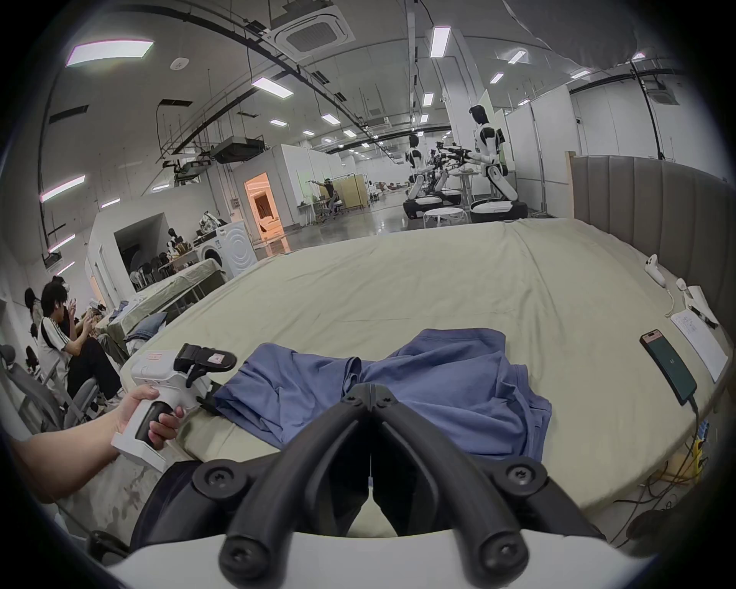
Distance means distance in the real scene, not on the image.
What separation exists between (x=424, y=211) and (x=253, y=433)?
4006 mm

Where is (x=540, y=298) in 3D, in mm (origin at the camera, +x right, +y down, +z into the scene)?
(352, 7, 354)

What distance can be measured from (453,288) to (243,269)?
2.901m

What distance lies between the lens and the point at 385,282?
58.1cm

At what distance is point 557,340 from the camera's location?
255 mm

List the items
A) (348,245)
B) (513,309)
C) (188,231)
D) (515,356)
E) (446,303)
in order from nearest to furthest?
(515,356) → (513,309) → (446,303) → (348,245) → (188,231)

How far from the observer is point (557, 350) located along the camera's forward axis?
0.240 meters

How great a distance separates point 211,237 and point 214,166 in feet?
19.911

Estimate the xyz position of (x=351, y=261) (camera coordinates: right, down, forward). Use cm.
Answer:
(-6.2, -12.6, 81.7)

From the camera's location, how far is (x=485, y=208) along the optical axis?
2158 millimetres

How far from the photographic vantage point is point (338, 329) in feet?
1.414

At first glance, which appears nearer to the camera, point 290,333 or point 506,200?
point 290,333

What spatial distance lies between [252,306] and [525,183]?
430.3cm

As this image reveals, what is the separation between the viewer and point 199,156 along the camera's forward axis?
15.766ft

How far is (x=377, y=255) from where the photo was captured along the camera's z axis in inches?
31.93

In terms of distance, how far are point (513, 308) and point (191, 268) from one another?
2.261 meters

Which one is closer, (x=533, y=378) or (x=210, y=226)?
(x=533, y=378)

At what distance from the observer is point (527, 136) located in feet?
7.229

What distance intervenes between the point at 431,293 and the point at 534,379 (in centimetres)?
29.3

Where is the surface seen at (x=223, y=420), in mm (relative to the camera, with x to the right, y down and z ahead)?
(-232, 202, 263)

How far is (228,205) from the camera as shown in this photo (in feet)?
20.662

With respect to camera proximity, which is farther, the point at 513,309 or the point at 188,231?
the point at 188,231

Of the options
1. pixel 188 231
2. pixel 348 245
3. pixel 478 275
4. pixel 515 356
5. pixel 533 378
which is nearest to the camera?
pixel 533 378
